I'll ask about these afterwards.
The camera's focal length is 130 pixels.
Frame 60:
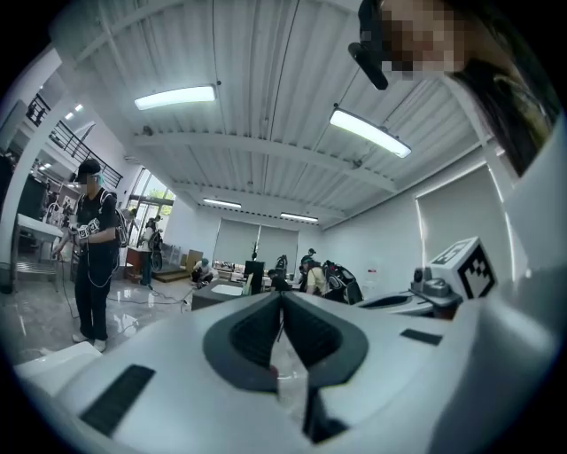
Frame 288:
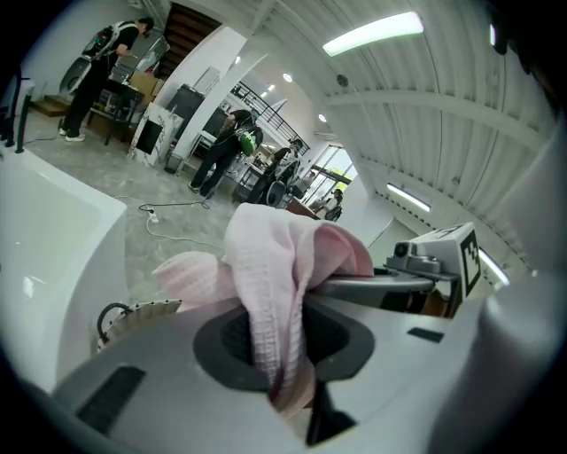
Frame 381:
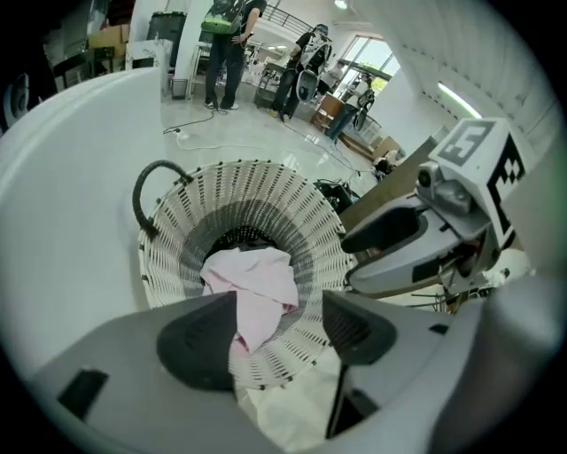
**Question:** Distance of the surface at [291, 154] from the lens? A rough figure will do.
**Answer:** That's 4 ft.

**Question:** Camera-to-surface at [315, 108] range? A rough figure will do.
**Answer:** Maybe 7 ft.

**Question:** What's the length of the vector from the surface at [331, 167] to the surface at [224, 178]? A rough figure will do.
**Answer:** Best guess: 5 ft.

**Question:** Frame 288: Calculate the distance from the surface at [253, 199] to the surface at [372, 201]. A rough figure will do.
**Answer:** Looks like 14 ft.

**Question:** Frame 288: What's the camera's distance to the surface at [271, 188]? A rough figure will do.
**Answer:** About 7 ft from the camera.

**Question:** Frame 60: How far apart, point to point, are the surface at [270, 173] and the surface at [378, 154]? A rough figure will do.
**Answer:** Somewhere around 7 ft.

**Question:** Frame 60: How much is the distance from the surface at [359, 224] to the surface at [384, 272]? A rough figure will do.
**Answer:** approx 5 ft

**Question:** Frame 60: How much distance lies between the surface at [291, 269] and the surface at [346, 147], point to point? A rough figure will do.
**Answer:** ~14 ft

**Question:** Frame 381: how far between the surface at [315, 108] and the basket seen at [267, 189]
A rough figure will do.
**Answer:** About 10 ft.

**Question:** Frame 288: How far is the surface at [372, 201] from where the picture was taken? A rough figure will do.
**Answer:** Close to 14 ft.

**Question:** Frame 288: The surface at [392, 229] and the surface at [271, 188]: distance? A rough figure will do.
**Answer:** 14 ft

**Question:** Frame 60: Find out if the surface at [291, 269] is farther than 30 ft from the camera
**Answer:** nope

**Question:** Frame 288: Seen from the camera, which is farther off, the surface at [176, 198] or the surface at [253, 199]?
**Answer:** The surface at [253, 199] is further away.

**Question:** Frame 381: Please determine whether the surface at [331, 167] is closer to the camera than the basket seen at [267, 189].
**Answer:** nope

